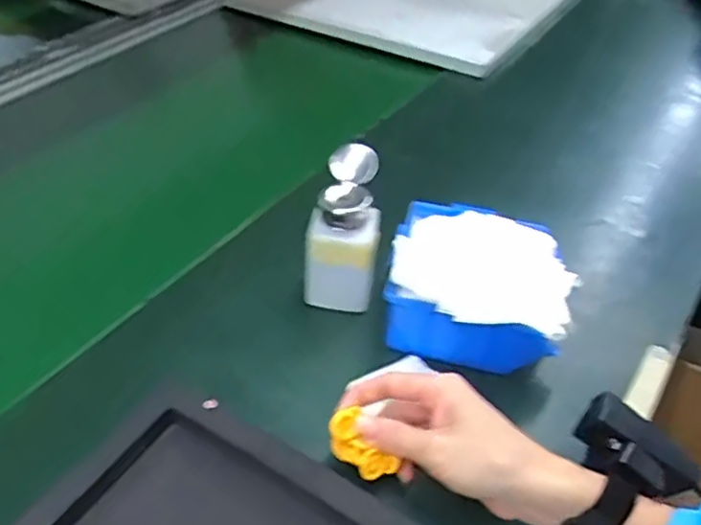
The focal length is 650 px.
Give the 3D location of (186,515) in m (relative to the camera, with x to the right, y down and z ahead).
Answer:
(-0.102, 0.158, 0.406)

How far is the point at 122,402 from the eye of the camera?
0.473 m

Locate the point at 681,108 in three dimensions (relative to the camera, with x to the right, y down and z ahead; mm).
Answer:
(419, -195, 825)

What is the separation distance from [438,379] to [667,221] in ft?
1.262

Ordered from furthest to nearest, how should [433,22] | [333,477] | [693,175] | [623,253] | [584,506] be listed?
[433,22]
[693,175]
[623,253]
[333,477]
[584,506]

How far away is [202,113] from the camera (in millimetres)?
1216

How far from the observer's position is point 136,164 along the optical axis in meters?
1.315

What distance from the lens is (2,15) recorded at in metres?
1.110

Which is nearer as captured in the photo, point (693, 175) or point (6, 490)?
point (6, 490)

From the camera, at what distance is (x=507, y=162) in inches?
30.87

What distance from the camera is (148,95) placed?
47.89 inches

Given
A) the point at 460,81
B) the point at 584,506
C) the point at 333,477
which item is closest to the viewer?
the point at 584,506

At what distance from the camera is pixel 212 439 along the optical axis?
431 millimetres

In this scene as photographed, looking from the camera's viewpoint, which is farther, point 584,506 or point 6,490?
point 6,490

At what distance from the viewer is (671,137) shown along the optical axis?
0.766 meters

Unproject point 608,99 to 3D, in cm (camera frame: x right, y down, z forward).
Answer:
(34.0, -21.5, 85.9)

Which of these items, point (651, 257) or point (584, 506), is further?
point (651, 257)

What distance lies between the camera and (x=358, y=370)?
51.9 cm

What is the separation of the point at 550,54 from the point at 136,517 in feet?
2.544

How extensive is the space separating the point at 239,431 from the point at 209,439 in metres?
0.023

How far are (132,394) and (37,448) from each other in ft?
0.236

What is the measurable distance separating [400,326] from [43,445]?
27.1 cm

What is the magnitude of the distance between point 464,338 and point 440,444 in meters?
0.107
